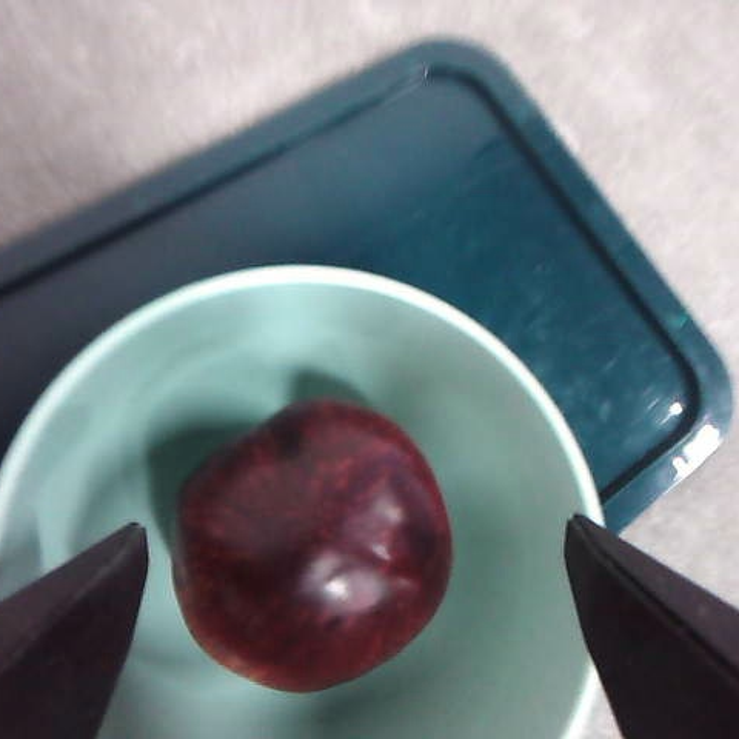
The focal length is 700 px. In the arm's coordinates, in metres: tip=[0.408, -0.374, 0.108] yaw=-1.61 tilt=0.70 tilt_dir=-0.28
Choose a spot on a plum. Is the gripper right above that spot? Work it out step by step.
Plum: pixel (313, 545)
Spot straight below the gripper: (350, 545)
Gap right in the picture ≈ -0.007 m
Gap up in the picture ≈ 0.000 m
Picture right, in the arm's axes = (cos(yaw), sin(yaw)) = (cos(-1.61), sin(-1.61)) = (-0.039, -0.999)
Picture up, in the arm's axes = (-sin(yaw), cos(yaw)) = (0.999, -0.039)
Move = gap right · picture right + gap up · picture up = -0.007 · (-0.039, -0.999) + 0.000 · (0.999, -0.039) = (0.000, 0.007) m
New position = tip + move = (0.408, -0.374) + (0.000, 0.007) = (0.408, -0.367) m
Distance to move = √(0.000² + 0.007²) = 0.007 m
Lined up (within 0.02 m)? 0.007 < 0.02, so yes
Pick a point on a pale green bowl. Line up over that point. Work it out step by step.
Pale green bowl: pixel (502, 447)
Spot straight below the gripper: (350, 545)
Gap right in the picture ≈ 0.039 m
Gap up in the picture ≈ 0.024 m
Picture right, in the arm's axes = (cos(yaw), sin(yaw)) = (cos(-1.61), sin(-1.61)) = (-0.039, -0.999)
Picture up, in the arm's axes = (-sin(yaw), cos(yaw)) = (0.999, -0.039)
Move = gap right · picture right + gap up · picture up = 0.039 · (-0.039, -0.999) + 0.024 · (0.999, -0.039) = (0.022, -0.040) m
New position = tip + move = (0.408, -0.374) + (0.022, -0.040) = (0.430, -0.414) m
Distance to move = √(0.022² + (-0.040)²) = 0.046 m
Already lined up (within 0.02 m)? 0.046 ≥ 0.02, so no
